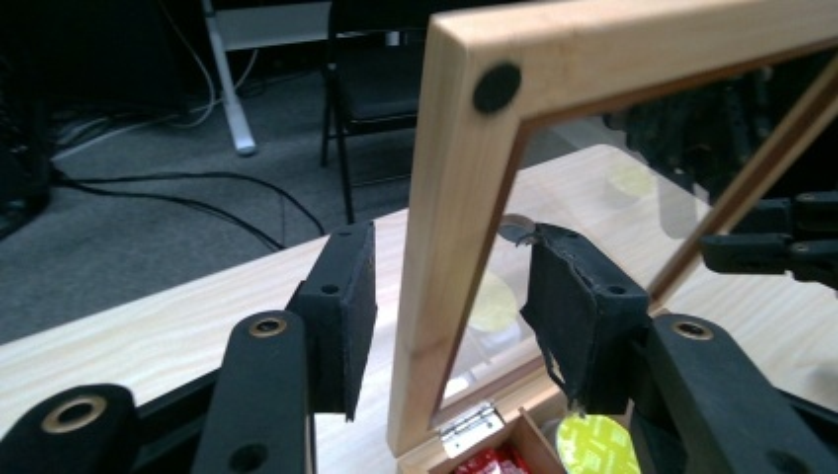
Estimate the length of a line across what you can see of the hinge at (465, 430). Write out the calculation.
Real size: about 3.6 cm
Endpoints: (444, 444), (494, 413)
Size in the image = sqrt((494 - 444)^2 + (444 - 413)^2) = 59 px
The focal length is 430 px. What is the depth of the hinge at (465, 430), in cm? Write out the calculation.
Distance = focal length * real size / size in the image = 430 * 3.6 / 59 = 26.2 cm
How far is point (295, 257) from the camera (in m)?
0.435
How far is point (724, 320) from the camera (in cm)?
41.1
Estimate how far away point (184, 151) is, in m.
1.608
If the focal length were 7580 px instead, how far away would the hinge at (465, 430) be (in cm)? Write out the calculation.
Distance = focal length * real size / size in the image = 7580 * 3.6 / 59 = 462.5 cm
